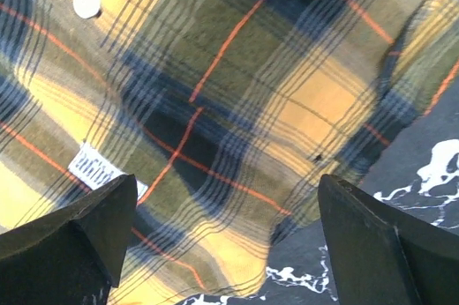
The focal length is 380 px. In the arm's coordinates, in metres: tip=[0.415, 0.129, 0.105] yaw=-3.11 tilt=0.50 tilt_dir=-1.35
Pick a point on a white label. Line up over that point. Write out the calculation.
White label: pixel (89, 167)
Where the gripper would land: (226, 126)
Error right in the image ≈ -0.091 m
Error up in the image ≈ -0.039 m
Image right, in the arm's axes = (cos(yaw), sin(yaw)) = (cos(-3.11), sin(-3.11)) = (-1.000, -0.032)
Image up, in the arm's axes = (-sin(yaw), cos(yaw)) = (0.032, -1.000)
Move = error right * image right + error up * image up = -0.091 * (-1.000, -0.032) + (-0.039) * (0.032, -1.000) = (0.090, 0.042) m
Target = tip + move = (0.415, 0.129) + (0.090, 0.042) = (0.505, 0.171) m
Distance to move = sqrt(0.090^2 + 0.042^2) = 0.099 m
Lined up already (within 0.02 m)? 0.099 >= 0.02, so no
